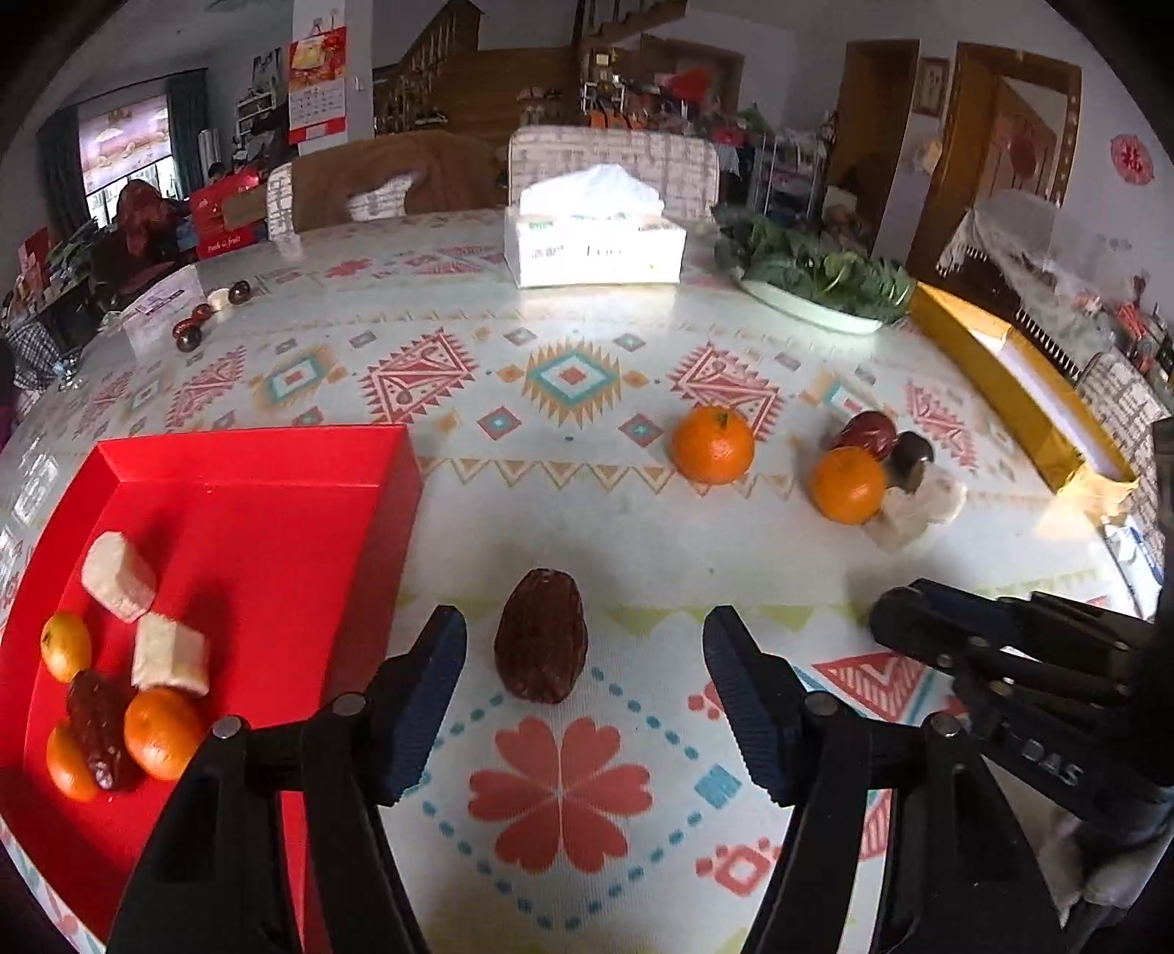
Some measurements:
Question: If a sensor reports each object's distance from the lens in meters, which reading would be higher, the dark brown fruit at (540, 647) or the orange at (711, 442)?
Answer: the orange

Question: If a printed copy of the photo were rotated by 180 degrees once, where would the red tray at (275, 538) be, left or right?
Answer: right

Question: To slide the red tray at (275, 538) away from the centre of the photo, which side of it should you push on, right or left?
Answer: right

